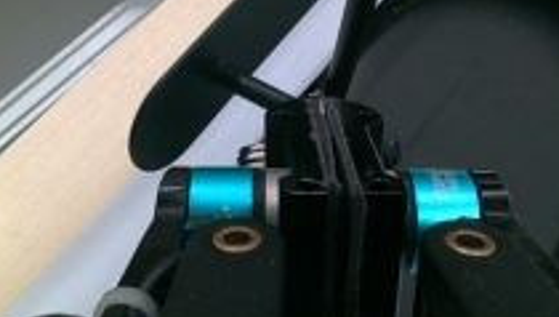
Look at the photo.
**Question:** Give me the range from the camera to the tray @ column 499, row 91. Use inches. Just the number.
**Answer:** 12.7

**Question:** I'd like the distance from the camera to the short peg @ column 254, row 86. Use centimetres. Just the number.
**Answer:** 11.5

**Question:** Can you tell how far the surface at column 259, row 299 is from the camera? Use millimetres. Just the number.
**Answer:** 63

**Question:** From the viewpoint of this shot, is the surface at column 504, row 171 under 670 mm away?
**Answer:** yes

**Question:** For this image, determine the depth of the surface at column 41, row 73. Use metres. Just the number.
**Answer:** 1.140

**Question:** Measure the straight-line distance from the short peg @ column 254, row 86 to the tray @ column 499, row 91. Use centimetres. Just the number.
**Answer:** 24.6

